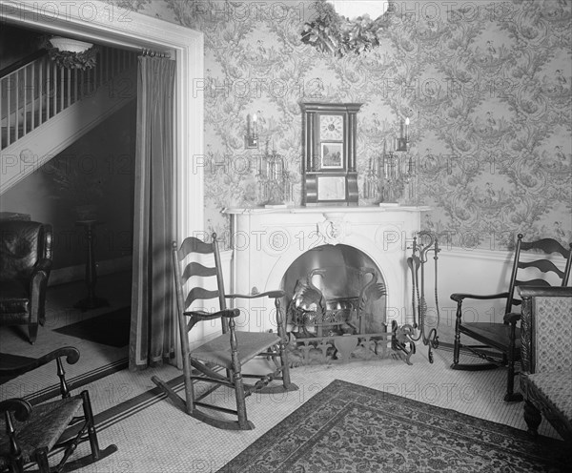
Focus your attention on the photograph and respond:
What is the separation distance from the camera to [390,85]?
4516 millimetres

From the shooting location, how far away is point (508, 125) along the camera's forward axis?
4.20 metres

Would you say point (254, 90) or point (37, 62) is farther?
point (37, 62)

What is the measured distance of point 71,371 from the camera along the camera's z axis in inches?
154

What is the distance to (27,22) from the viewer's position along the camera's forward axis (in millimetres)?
2988

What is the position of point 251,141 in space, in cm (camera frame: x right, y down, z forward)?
(-28, -76, 406)

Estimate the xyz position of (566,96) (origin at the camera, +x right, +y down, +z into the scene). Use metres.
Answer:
(2.13, -1.06, 3.87)

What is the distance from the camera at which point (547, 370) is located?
2.83 m

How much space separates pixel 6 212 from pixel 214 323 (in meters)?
3.82

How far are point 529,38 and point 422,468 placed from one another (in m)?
3.34

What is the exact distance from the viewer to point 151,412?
3.14 metres

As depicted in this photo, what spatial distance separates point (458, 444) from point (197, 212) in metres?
2.36

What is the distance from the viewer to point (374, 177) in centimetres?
454

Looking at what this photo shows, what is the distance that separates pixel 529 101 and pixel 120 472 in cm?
388

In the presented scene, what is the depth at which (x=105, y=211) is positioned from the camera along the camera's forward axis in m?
7.67

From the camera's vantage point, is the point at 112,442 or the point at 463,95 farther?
the point at 463,95

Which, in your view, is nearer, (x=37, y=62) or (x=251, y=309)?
(x=251, y=309)

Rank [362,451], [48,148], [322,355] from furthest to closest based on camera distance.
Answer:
[48,148] → [322,355] → [362,451]

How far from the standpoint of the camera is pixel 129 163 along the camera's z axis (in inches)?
311

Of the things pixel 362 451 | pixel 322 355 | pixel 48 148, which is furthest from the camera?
pixel 48 148

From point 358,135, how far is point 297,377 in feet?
6.98

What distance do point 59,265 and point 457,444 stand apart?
6159 mm

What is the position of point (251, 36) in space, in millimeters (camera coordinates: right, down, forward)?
(-278, -1596, 4070)
